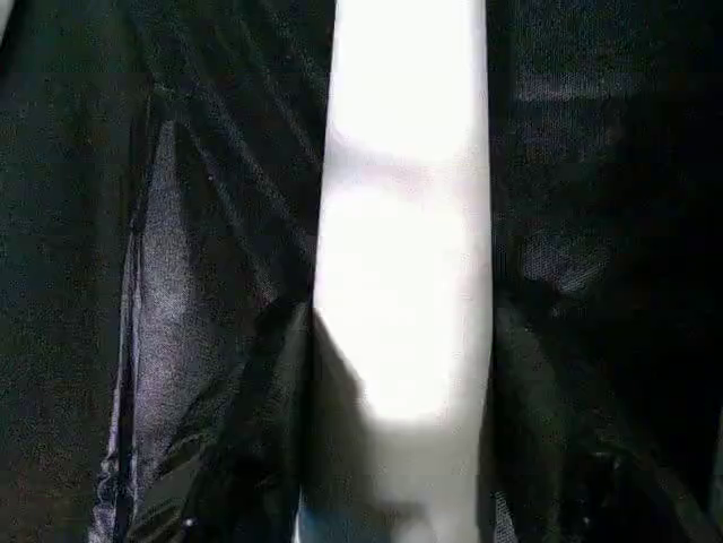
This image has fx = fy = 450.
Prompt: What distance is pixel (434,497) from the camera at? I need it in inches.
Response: Its depth is about 3.4 in.

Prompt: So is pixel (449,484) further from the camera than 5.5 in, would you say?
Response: no

